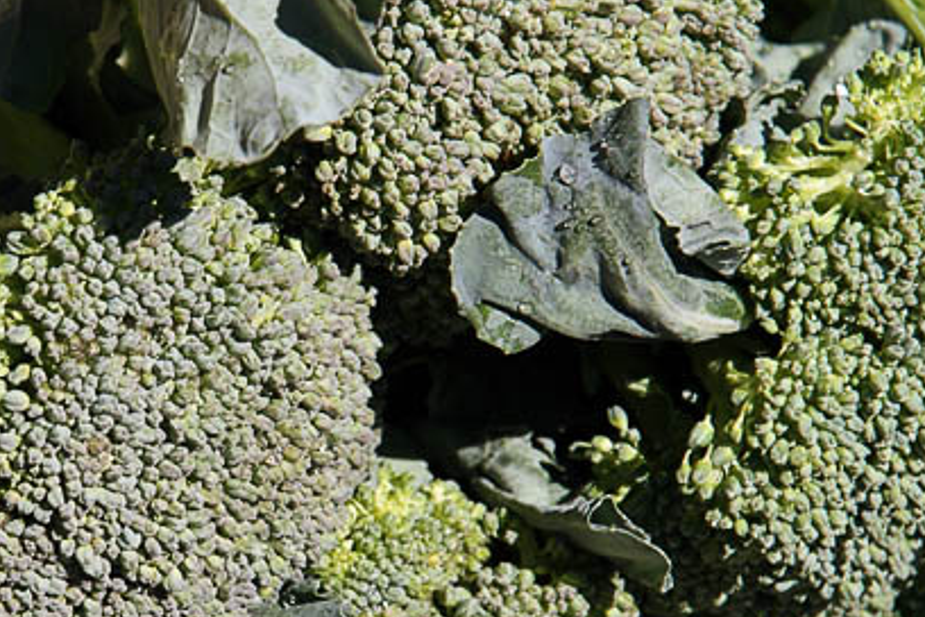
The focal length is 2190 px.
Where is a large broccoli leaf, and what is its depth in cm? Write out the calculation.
Position in the image: (601, 246)
Edges: (452, 261), (744, 230)
Size in pixels = √((744 − 452)² + (261 − 230)²) = 294 px
True size ≈ 5.8 cm
Depth = focal length × true size ÷ size in pixels = 2190 × 5.8 ÷ 294 = 43.2 cm
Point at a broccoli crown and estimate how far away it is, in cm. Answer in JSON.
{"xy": [105, 416], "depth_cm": 40.9}
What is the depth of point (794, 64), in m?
0.485
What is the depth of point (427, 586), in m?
0.453
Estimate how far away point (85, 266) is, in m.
0.413
